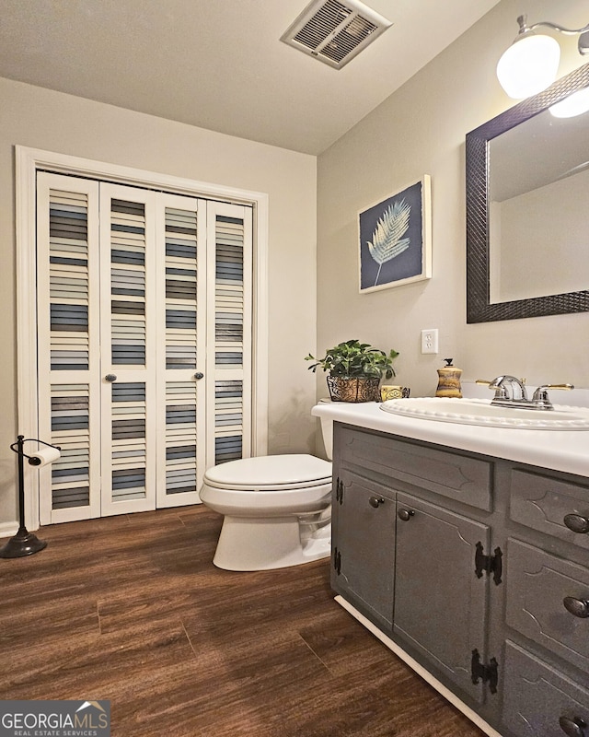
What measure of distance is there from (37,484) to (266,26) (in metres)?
2.38

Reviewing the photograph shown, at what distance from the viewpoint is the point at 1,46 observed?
192 centimetres

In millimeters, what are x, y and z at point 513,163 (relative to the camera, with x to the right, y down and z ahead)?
(784, -732, 1574)

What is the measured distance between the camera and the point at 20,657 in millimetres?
1304

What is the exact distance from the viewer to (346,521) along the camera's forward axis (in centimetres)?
152

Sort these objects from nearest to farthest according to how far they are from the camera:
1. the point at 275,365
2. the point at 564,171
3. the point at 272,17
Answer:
the point at 564,171 < the point at 272,17 < the point at 275,365

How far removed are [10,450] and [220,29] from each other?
2162 millimetres

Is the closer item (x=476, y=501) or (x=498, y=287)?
(x=476, y=501)

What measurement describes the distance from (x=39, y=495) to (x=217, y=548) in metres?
1.07

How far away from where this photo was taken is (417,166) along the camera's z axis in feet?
6.72

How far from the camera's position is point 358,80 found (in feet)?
6.98

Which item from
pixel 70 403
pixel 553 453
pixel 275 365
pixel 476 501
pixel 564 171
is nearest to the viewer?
pixel 553 453

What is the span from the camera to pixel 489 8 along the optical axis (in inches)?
65.8

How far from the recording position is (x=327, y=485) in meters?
1.85

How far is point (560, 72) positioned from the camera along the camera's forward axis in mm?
1436

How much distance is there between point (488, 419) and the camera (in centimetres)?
109

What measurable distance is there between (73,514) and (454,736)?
2061mm

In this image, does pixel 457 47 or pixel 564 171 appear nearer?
pixel 564 171

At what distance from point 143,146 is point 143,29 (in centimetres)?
69

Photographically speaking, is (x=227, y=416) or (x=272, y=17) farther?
(x=227, y=416)

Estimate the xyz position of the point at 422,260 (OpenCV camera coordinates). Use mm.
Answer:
(574, -484, 1972)

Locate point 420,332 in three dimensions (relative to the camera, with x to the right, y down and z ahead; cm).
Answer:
(58, -17, 203)

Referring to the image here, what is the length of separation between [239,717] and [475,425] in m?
0.93
